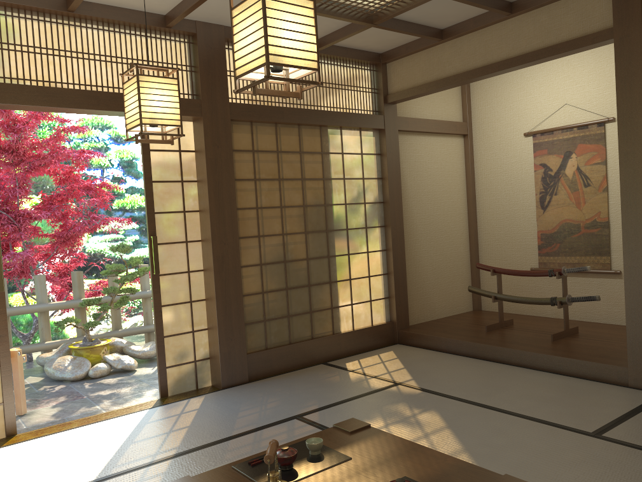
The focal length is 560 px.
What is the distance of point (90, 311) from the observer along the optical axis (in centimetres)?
1015

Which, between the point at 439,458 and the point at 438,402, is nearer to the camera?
the point at 439,458

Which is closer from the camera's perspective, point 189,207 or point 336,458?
point 336,458

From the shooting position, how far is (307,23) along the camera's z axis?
1957mm

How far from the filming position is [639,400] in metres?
3.75

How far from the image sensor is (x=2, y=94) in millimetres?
3691

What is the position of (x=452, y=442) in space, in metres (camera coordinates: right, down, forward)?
(0.76, 1.17, 3.27)

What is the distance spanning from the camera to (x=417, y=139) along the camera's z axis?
244 inches

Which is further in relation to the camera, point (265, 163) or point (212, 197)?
point (265, 163)

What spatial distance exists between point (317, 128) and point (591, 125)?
2.70 meters

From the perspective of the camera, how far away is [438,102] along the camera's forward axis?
6.41 meters

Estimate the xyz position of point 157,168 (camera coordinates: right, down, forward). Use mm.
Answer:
(-1313, -583, 4532)

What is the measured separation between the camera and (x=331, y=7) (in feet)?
14.3

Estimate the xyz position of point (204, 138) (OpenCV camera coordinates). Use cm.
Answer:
(-94, -83, 456)

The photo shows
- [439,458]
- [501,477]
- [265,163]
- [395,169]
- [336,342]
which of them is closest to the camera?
[501,477]

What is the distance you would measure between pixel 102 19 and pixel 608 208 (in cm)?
478

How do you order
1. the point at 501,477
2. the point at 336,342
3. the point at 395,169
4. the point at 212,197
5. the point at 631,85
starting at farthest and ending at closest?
the point at 395,169
the point at 336,342
the point at 212,197
the point at 631,85
the point at 501,477

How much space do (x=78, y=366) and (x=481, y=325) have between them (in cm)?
414

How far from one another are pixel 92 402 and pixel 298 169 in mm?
2728

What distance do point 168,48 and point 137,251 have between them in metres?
6.69

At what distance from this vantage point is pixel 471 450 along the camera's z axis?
314 centimetres

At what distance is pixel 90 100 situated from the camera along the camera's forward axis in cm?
403

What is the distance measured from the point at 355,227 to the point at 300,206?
71cm
